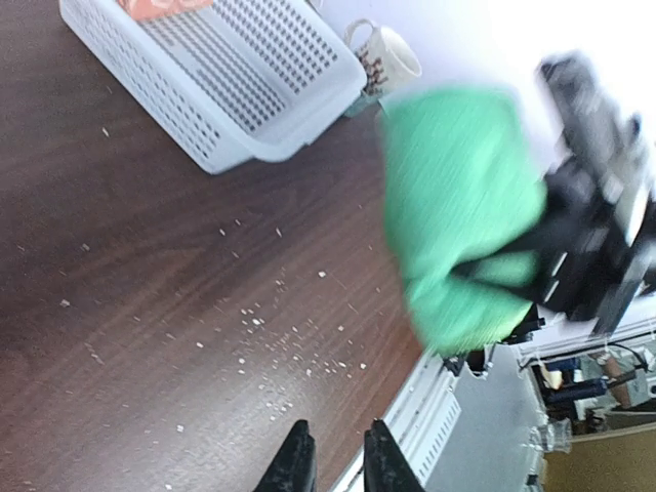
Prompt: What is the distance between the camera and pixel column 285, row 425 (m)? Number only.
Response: 0.297

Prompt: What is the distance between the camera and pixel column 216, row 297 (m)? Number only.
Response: 0.294

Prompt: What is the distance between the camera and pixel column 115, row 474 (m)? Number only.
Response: 0.183

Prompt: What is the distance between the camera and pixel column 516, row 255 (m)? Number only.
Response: 0.164

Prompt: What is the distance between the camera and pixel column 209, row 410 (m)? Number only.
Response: 0.255

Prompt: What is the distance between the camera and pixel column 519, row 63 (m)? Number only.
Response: 0.509

